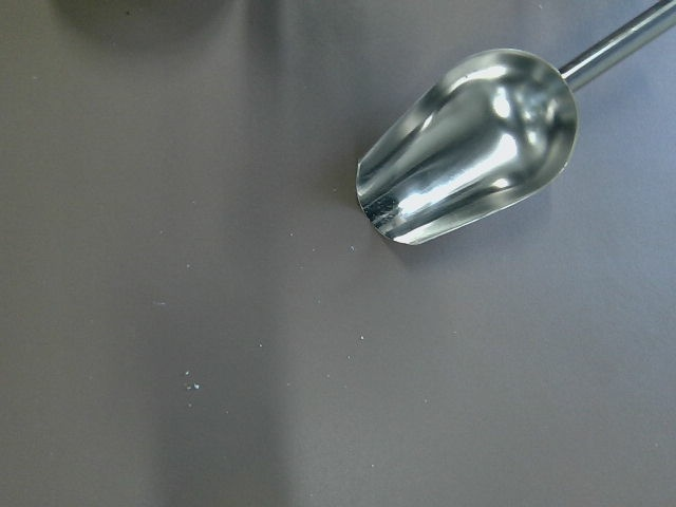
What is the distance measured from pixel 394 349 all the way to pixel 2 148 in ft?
1.006

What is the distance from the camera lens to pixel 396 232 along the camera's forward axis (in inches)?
13.10

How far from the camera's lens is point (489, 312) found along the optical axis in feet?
1.113

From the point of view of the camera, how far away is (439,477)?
331 mm

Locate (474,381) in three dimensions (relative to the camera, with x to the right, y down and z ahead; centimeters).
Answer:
(9.3, 8.9, 33.6)

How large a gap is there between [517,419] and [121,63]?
0.372 meters

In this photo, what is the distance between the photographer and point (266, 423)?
0.331m

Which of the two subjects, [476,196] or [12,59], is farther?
[12,59]

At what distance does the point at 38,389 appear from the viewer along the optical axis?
329 mm

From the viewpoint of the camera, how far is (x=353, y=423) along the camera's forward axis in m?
0.332

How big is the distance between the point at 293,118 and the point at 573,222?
0.211m

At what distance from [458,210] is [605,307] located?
0.417ft

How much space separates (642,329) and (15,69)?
47.8 centimetres

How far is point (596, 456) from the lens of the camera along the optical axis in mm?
335

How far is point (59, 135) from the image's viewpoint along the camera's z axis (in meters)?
0.341

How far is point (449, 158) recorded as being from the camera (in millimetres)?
320

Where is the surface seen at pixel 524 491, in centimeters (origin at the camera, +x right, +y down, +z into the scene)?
(12.6, 16.3, 33.2)

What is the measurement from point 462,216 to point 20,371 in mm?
315

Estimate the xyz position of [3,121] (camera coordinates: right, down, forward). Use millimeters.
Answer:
(-235, -91, 341)
